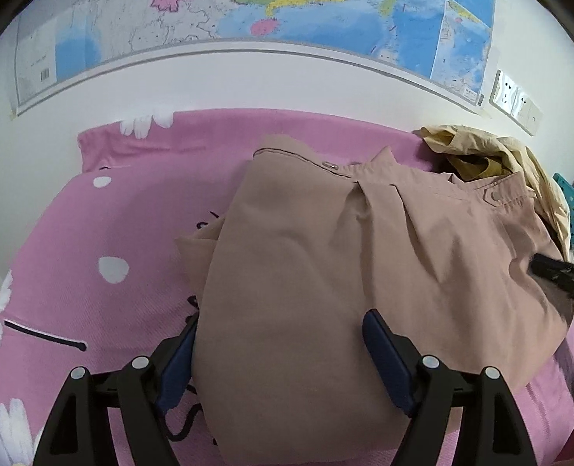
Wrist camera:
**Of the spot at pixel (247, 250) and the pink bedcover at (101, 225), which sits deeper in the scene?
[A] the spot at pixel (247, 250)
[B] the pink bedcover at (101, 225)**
[B]

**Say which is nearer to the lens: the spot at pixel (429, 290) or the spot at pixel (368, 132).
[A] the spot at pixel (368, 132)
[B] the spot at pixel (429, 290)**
[B]

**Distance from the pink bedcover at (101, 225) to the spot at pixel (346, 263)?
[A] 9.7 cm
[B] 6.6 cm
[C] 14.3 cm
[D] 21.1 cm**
[D]

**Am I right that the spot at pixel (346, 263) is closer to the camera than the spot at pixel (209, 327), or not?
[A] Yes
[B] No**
[B]

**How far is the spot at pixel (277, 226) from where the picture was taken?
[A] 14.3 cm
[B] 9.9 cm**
[A]

